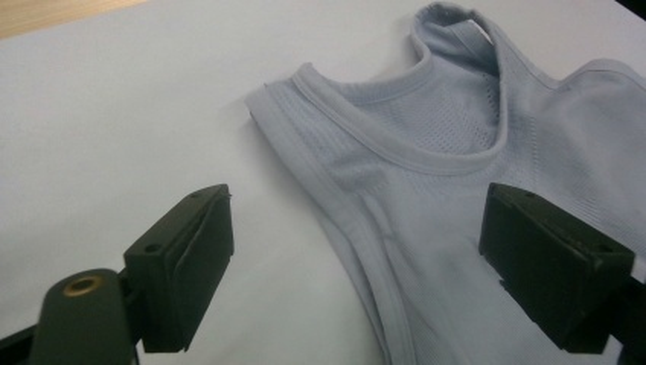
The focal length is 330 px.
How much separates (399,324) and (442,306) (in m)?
0.026

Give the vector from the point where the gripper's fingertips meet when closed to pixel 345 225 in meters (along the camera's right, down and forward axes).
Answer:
(0.002, 0.017, 0.069)

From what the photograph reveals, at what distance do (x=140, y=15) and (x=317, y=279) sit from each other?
0.214 meters

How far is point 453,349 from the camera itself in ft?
0.528

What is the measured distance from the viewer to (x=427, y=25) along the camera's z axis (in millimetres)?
258

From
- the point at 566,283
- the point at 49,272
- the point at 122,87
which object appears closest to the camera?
the point at 566,283

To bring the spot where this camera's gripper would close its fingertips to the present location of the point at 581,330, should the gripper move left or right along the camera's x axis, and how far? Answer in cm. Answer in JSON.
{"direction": "right", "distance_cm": 4.2}

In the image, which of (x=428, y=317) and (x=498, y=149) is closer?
(x=428, y=317)

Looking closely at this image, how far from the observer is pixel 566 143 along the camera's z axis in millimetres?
231

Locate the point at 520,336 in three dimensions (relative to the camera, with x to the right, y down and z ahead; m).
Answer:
(0.106, 0.083, 0.174)

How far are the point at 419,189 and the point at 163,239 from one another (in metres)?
0.158

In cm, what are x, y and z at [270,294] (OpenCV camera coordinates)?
(-2.5, 5.5, 16.0)

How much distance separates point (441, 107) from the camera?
0.752ft

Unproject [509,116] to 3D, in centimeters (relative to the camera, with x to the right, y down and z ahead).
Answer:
(13.4, -4.7, 23.4)

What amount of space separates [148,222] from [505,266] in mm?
154

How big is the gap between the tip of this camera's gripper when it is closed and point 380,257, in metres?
0.075

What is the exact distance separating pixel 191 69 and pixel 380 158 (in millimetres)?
134

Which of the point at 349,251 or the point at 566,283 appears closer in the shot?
the point at 566,283

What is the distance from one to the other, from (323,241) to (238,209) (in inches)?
1.92

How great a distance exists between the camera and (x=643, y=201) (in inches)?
8.87

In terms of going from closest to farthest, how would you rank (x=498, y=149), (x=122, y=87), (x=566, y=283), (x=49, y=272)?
(x=566, y=283) → (x=49, y=272) → (x=122, y=87) → (x=498, y=149)

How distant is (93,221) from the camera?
0.158 m

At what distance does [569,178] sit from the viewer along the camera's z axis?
22.6 centimetres

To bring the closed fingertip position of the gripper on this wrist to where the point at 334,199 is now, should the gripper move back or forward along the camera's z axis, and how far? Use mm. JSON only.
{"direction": "forward", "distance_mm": 72}

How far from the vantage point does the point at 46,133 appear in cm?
17.3

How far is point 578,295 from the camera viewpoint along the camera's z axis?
0.065 m

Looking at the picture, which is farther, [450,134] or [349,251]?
[450,134]
